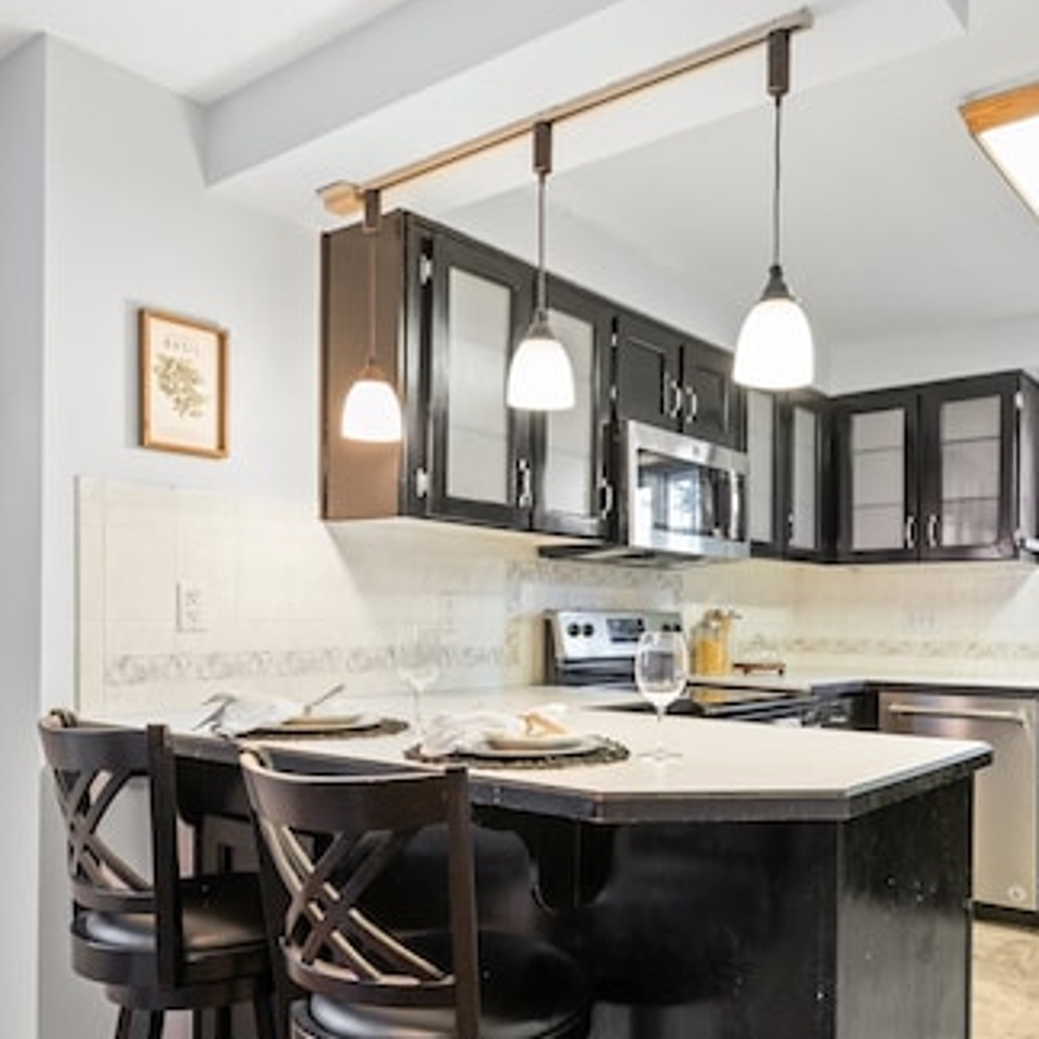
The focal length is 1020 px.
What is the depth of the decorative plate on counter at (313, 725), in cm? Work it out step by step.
Edge pixels: (250, 729), (405, 729)
True span ≈ 31.6 cm
Span in the image = 405 − 250 = 155 px
Depth = focal length × true span ÷ span in the image = 1020 × 31.6 ÷ 155 = 207.9 cm
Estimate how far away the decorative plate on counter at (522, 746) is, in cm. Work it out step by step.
Edge pixels: (458, 746), (602, 746)
True span ≈ 24.0 cm
Span in the image = 602 − 458 = 144 px
Depth = focal length × true span ÷ span in the image = 1020 × 24.0 ÷ 144 = 170.0 cm
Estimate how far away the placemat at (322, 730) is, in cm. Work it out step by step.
Edge pixels: (241, 733), (409, 727)
True span ≈ 33.4 cm
Span in the image = √((409 − 241)² + (733 − 727)²) = 168 px
Depth = focal length × true span ÷ span in the image = 1020 × 33.4 ÷ 168 = 202.8 cm
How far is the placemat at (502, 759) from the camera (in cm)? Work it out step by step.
Edge pixels: (409, 759), (630, 750)
True span ≈ 35.8 cm
Span in the image = √((630 − 409)² + (759 − 750)²) = 221 px
Depth = focal length × true span ÷ span in the image = 1020 × 35.8 ÷ 221 = 165.2 cm
